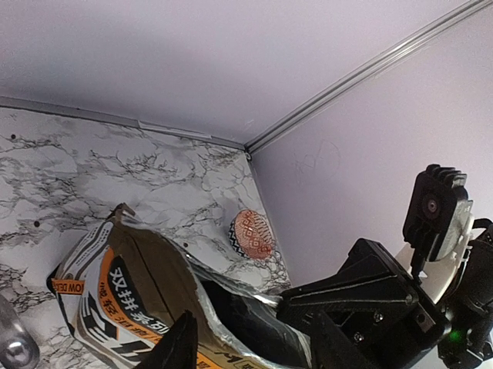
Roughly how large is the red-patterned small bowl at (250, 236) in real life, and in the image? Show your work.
True size ≈ 11.0 cm
Edges: (251, 210), (251, 257)
Size in pixels = 257 - 210 = 47 px
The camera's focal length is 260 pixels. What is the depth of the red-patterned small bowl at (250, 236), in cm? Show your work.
Depth = focal length × true size / size in pixels = 260 × 11.0 / 47 = 60.9 cm
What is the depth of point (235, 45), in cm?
45.1
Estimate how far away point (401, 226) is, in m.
0.57
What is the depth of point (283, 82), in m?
0.60
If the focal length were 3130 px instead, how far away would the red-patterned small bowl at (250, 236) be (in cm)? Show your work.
Depth = focal length × true size / size in pixels = 3130 × 11.0 / 47 = 732.6 cm
